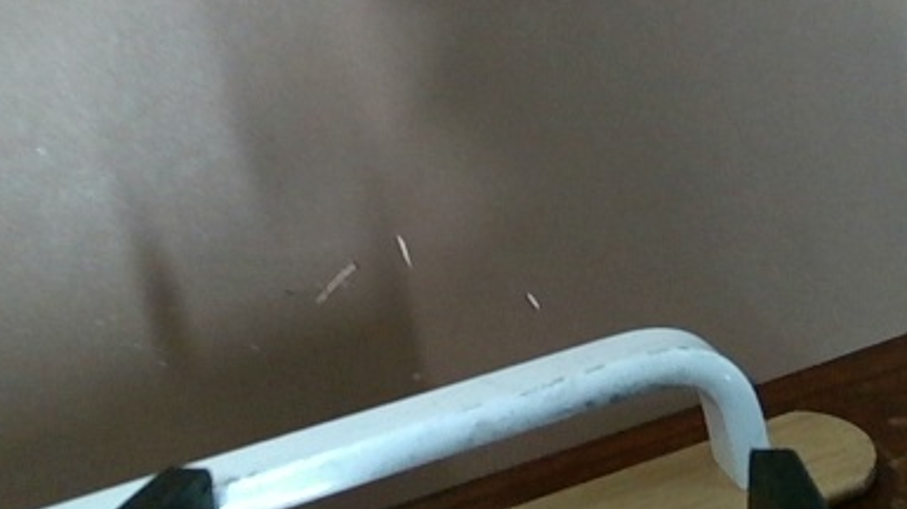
Looking at this frame, how far are the fingertips from the white handle @ (286,472)?
35 millimetres
